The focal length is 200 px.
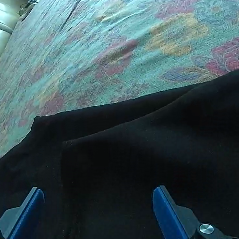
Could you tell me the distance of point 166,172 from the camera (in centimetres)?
15.0

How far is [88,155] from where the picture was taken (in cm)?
19.7

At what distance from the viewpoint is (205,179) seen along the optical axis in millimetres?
129

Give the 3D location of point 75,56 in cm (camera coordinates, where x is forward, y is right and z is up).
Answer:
(37.4, -8.4, 12.4)

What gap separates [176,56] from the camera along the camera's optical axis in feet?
0.682

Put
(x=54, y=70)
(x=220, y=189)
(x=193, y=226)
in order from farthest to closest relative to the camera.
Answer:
1. (x=54, y=70)
2. (x=220, y=189)
3. (x=193, y=226)

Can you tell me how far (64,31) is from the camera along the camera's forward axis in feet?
1.661

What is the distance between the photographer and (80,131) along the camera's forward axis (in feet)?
0.819

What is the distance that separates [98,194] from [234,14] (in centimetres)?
24.6

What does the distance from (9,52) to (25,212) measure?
133.8 centimetres

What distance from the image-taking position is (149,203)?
0.152 metres

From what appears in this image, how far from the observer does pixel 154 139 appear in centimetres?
16.5

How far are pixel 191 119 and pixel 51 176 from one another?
194mm

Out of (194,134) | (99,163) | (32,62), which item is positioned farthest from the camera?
(32,62)

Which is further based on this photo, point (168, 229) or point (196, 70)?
point (196, 70)

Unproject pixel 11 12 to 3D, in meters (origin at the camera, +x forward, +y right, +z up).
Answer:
(1.556, -1.008, 1.086)

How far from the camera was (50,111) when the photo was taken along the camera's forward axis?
13.57 inches

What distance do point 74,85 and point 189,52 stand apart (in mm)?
197

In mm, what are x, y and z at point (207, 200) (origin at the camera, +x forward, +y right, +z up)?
(123, 64, -55)

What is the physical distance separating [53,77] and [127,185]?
1.040 feet

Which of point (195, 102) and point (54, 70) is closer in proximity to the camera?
point (195, 102)

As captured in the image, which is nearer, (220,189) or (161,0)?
(220,189)

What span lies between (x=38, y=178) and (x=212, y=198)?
23.3 cm
